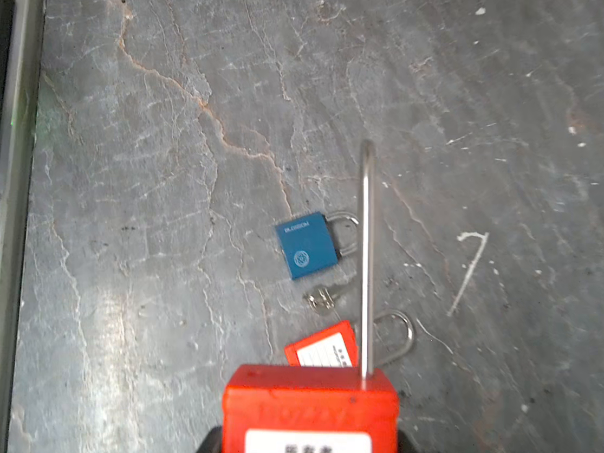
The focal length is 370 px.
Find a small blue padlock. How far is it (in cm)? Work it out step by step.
Position in the image: (305, 239)
Edge pixels: (312, 213), (331, 266)
Apparent size = sqrt((331 - 312)**2 + (266 - 213)**2) = 56 px
Actual size ~ 3.7 cm
Distance = focal length * actual size / apparent size = 370 * 3.7 / 56 = 24.4 cm
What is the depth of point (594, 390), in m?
0.262
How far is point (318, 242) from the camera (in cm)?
25.4
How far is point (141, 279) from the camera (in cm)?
24.9
